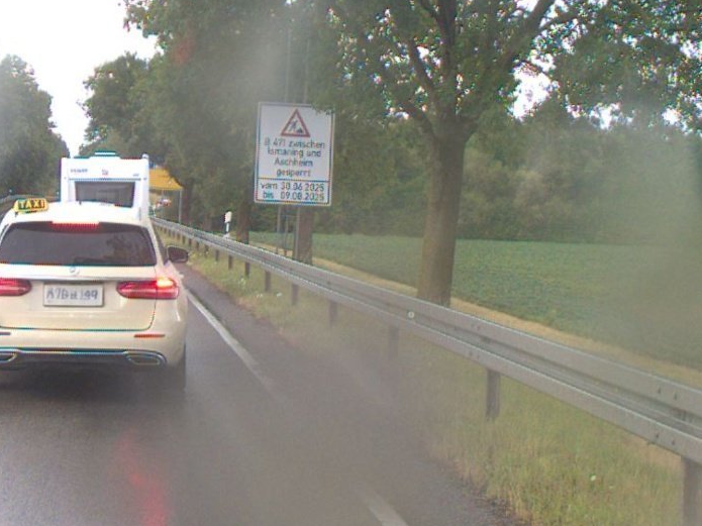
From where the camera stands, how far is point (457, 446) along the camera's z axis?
33.4ft

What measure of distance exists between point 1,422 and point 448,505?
4138 millimetres

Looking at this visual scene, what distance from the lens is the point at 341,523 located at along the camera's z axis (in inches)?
318

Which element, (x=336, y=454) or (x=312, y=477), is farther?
(x=336, y=454)

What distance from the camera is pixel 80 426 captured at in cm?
1126

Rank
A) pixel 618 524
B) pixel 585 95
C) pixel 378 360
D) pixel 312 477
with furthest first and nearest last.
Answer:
pixel 585 95
pixel 378 360
pixel 312 477
pixel 618 524

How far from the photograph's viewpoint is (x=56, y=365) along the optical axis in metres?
12.2

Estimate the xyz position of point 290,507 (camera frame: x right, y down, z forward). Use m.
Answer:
(-0.32, 1.20, 8.48)

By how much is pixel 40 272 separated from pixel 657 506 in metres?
5.63

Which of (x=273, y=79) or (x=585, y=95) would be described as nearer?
(x=585, y=95)

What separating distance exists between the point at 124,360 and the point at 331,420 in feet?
5.54

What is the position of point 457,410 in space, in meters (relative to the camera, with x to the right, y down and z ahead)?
(0.73, 0.99, 11.66)

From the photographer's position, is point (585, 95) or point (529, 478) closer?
point (529, 478)

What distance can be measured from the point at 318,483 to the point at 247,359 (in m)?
6.96

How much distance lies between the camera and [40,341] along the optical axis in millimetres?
12177

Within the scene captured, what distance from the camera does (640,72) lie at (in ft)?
79.2

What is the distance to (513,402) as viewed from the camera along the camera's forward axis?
479 inches

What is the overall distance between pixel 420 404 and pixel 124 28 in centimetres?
3708

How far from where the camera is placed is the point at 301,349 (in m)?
17.3

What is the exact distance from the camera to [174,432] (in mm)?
12322

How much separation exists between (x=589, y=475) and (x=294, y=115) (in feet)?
110

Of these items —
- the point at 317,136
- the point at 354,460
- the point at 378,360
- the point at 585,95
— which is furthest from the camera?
the point at 317,136

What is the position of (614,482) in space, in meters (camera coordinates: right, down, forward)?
(1.41, 1.13, 9.09)
